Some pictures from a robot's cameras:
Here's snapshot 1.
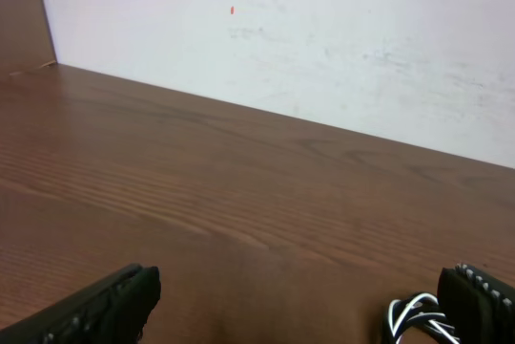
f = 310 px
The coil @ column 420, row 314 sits 19.7 centimeters from the gripper's fingertips.
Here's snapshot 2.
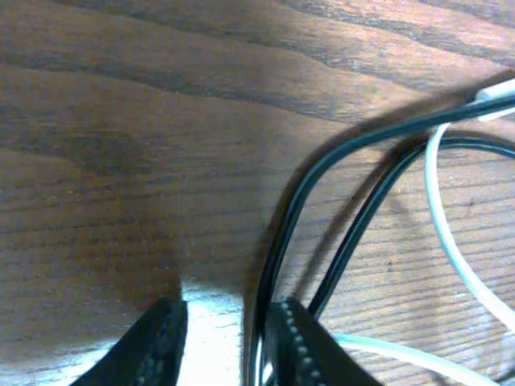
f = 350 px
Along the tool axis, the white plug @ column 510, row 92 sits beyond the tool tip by 5.0 centimeters.
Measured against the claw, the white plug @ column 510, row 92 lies right.
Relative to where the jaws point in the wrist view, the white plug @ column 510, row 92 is 5.2 centimeters up.
